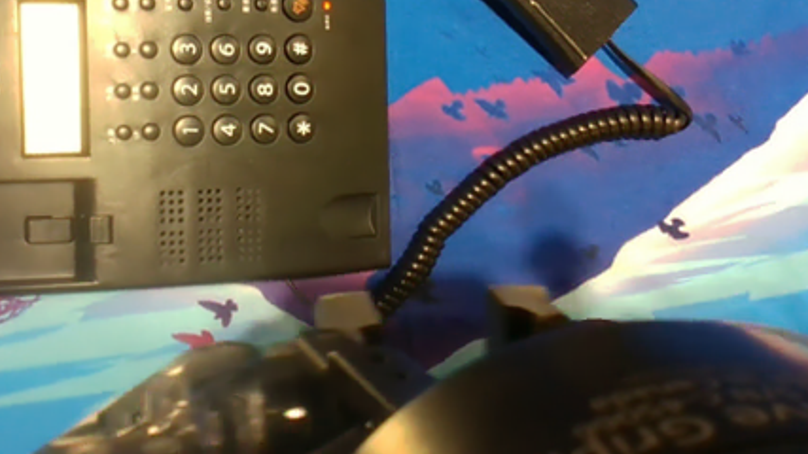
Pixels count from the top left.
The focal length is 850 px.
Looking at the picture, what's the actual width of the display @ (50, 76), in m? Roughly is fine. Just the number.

0.03

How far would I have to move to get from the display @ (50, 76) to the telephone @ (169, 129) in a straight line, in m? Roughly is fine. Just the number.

0.06

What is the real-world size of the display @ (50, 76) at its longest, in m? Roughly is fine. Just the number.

0.07

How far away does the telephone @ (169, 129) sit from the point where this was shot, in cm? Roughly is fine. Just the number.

38

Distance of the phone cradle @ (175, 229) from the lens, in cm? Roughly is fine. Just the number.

38

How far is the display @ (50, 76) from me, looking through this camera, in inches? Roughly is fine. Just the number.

15

